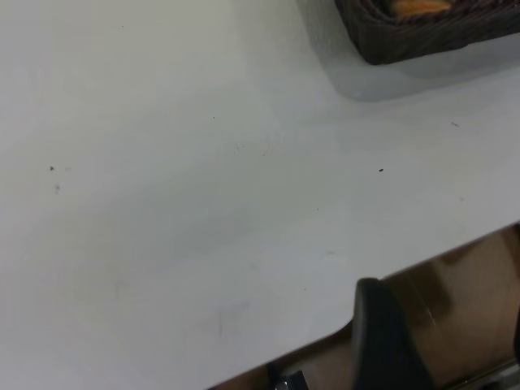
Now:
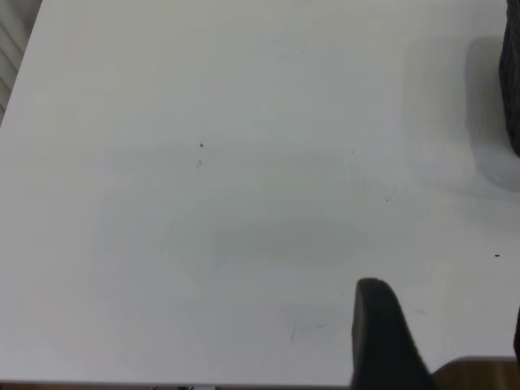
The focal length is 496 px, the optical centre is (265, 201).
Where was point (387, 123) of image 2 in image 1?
[237, 73]
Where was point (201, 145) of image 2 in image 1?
[52, 168]
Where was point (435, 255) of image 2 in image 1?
[326, 191]
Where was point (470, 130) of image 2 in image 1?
[317, 53]
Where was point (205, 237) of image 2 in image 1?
[95, 265]
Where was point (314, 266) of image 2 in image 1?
[217, 249]
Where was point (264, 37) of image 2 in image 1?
[74, 22]
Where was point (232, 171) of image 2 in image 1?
[97, 183]
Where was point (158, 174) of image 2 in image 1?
[16, 217]
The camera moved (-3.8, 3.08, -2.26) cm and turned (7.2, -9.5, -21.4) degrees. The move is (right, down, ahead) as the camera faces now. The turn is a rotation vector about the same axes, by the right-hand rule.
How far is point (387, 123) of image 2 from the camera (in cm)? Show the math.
Same point in image 1: (237, 73)
Lens distortion: small
Without the rotation = (237, 73) rotated by (-7.2, 9.5, 21.4) degrees = (354, 149)
Parallax in x = 354 - 387 = -33 px
Pixels from centre = 354 - 265 = 89 px
Depth = (focal length * move right - pixels from centre * move ahead) / parallax = (496 * (-3.8) - 89 * (-2.26)) / (-33) = (-1884.8 - (-201.14)) / (-33) = -1683.66 / (-33) = 51.0 cm
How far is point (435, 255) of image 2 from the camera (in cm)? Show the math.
Same point in image 1: (326, 191)
Lens distortion: small
Without the rotation = (326, 191) rotated by (-7.2, 9.5, 21.4) degrees = (399, 293)
Parallax in y = 293 - 255 = 38 px
Pixels from centre = 293 - 201 = 92 px
Depth = (focal length * move down - pixels from centre * move ahead) / parallax = (496 * 3.08 - 92 * (-2.26)) / 38 = (1527.68 - (-207.92)) / 38 = 1735.6 / 38 = 45.7 cm
